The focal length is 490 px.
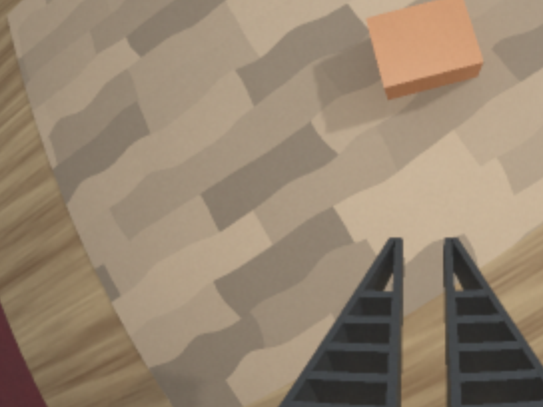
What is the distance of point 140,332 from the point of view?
248mm

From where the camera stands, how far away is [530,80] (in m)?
0.19

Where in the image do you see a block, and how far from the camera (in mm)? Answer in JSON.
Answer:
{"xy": [424, 46], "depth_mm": 186}

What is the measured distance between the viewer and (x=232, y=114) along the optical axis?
0.768ft

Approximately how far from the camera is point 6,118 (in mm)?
283

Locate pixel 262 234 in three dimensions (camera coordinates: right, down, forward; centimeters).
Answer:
(-0.4, 1.4, 22.9)

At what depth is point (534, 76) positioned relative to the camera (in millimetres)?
193

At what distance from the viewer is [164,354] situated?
0.24m

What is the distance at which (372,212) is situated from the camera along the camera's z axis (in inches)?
8.42

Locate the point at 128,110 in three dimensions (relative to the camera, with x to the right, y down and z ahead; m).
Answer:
(-0.077, -0.046, 0.252)

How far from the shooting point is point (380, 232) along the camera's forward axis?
0.698 feet
